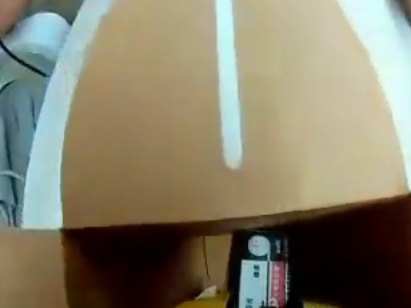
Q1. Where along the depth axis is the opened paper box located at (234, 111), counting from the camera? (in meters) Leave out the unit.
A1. 0.06

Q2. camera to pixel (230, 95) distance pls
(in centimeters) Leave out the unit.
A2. 6

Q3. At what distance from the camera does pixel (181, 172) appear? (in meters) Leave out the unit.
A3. 0.06

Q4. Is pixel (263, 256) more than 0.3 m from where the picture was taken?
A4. no

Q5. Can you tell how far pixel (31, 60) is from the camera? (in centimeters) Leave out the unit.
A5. 34

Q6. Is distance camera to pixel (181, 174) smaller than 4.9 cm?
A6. no

